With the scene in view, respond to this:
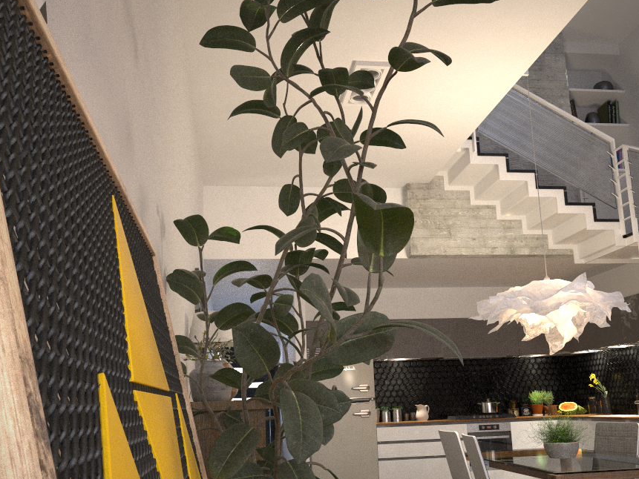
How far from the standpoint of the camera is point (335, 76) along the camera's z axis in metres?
2.41

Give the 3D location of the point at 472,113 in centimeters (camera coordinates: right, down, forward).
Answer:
(131, -108, 569)

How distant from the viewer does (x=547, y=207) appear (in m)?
6.94

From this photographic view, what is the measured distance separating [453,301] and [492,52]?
5.08 meters

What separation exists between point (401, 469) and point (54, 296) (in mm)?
8061

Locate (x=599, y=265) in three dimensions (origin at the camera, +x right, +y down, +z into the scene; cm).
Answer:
(349, 33, 815)

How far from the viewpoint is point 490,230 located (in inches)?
290

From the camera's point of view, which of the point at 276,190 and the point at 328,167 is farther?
the point at 276,190

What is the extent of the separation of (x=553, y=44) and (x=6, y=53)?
837 centimetres

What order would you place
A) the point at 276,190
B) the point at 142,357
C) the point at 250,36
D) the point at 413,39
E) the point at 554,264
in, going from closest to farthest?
the point at 142,357 < the point at 250,36 < the point at 413,39 < the point at 276,190 < the point at 554,264

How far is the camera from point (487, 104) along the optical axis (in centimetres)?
553

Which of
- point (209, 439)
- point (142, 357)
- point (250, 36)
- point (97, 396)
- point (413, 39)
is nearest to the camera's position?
point (97, 396)

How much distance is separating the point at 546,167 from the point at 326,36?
318 cm

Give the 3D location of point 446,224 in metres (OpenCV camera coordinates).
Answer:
(1.41, -0.17, 7.32)

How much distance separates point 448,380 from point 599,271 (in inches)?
96.6

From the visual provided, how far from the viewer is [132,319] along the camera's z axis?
1.01 metres

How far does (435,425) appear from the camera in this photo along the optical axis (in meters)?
8.20

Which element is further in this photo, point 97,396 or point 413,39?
point 413,39

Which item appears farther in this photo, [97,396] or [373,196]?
[373,196]

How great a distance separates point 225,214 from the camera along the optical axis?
23.7 feet

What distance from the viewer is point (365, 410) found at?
26.3 feet

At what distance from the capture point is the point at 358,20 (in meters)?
4.30

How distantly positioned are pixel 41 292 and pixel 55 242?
95mm
